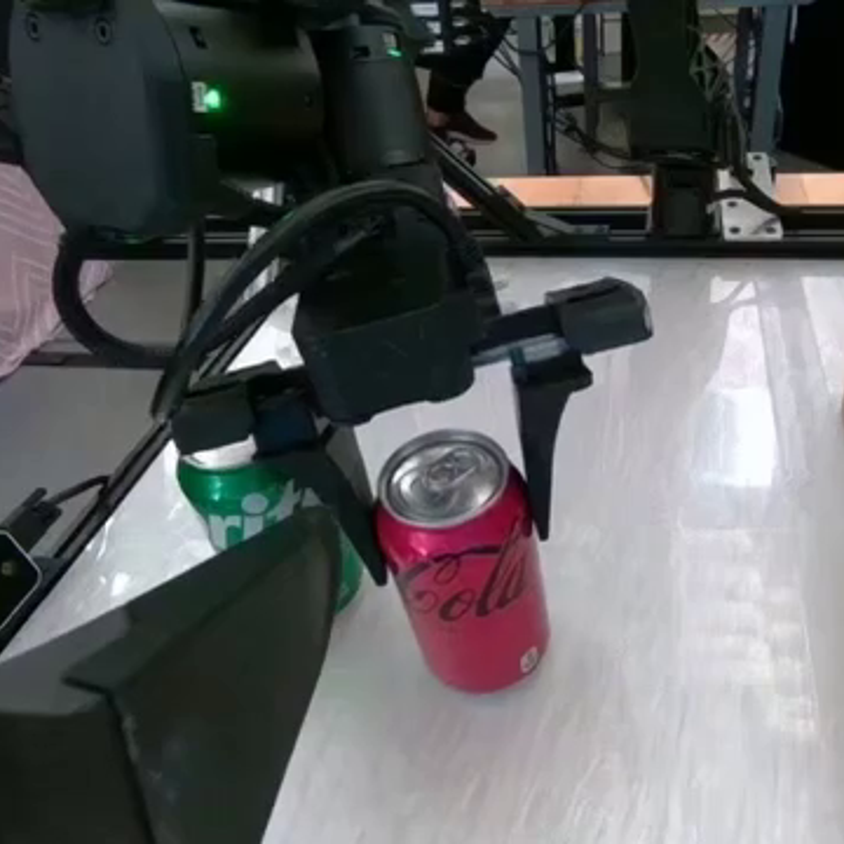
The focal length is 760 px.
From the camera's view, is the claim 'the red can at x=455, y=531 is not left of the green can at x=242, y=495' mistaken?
no

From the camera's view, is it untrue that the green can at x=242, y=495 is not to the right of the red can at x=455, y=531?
no

